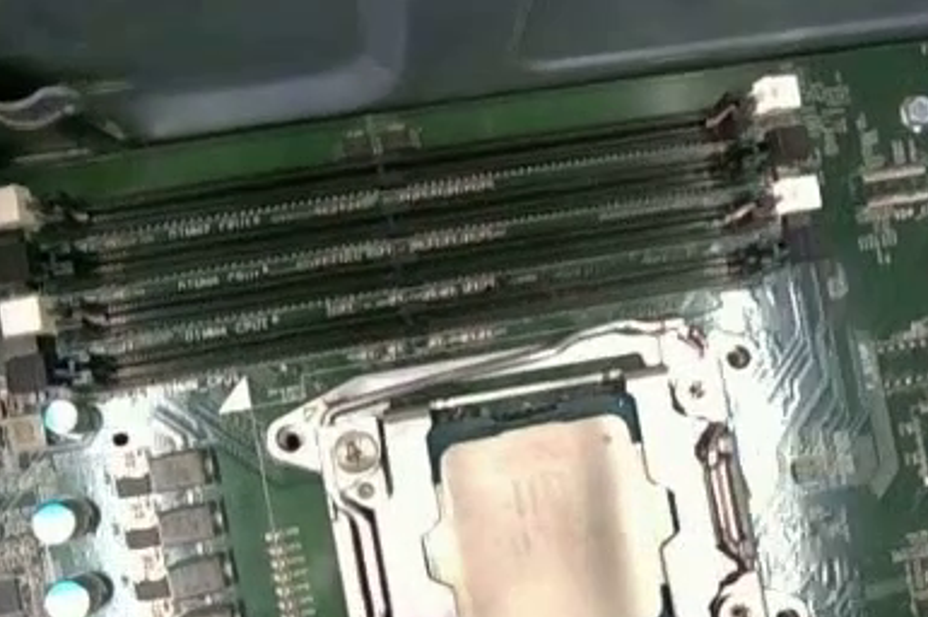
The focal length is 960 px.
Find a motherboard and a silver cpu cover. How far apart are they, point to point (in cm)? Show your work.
Motherboard: pixel (203, 488), depth ≈ 18.6 cm
Silver cpu cover: pixel (541, 504), depth ≈ 18.8 cm
Difference in the image plane ≈ 6.6 cm
Depth difference = 18.8 - 18.6 = 0.2 cm
Total distance = √(difference in the image plane² + depth difference²) = √(6.6² + 0.2²) = 6.6 cm
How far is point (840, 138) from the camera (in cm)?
20.8
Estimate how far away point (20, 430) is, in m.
0.182
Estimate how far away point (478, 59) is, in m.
0.183
